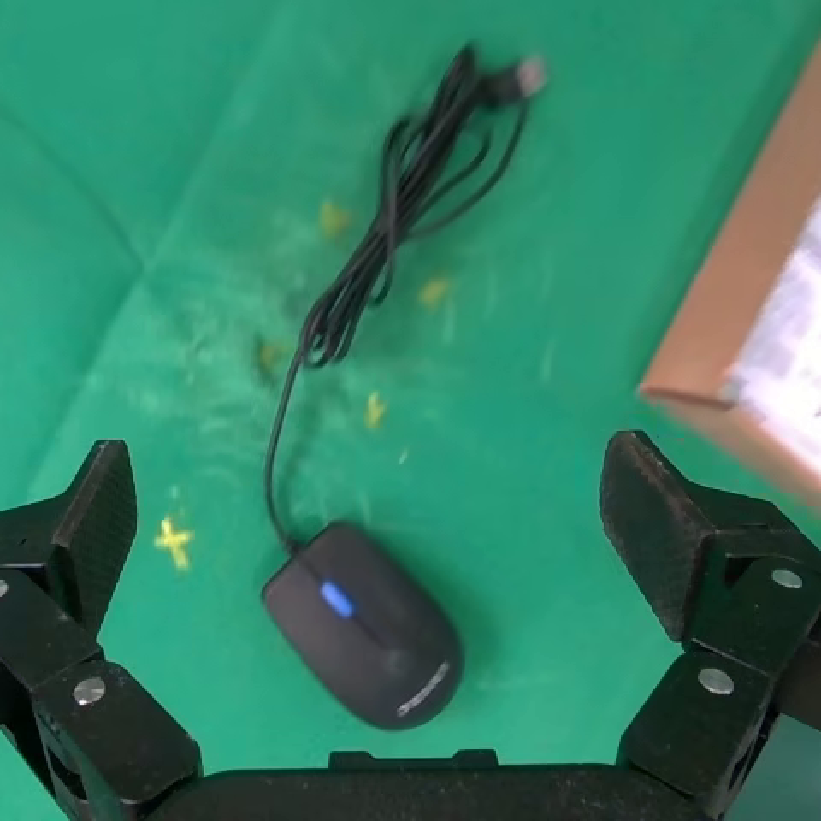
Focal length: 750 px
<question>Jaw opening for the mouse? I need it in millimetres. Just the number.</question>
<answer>59</answer>
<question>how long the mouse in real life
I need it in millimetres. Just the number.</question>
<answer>94</answer>
